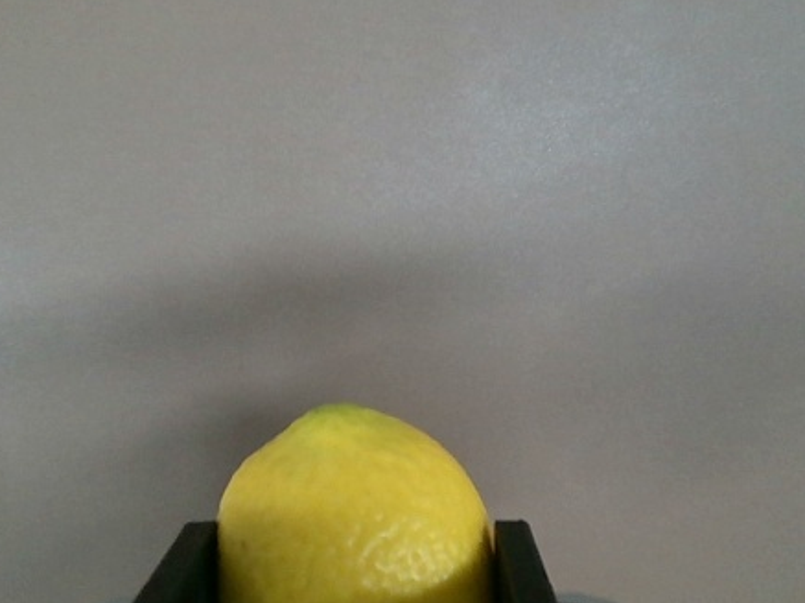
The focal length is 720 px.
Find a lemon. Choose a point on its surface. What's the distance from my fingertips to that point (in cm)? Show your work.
Where the fingertips would meet: at (357, 548), depth ~ 16.4 cm
Lemon: at (356, 598), depth ~ 12.7 cm
Forward = object depth - fingertip depth = 12.7 - 16.4 = -3.7 cm
Right of the fingertips ~ 0.2 cm
Down from the fingertips ~ -0.4 cm
Distance = sqrt(forward**2 + right**2 + down**2) = sqrt((-3.7)**2 + 0.2**2 + (-0.4)**2) = 3.7 cm
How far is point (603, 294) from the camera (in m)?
0.296
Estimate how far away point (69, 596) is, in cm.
31.4
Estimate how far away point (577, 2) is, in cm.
28.5
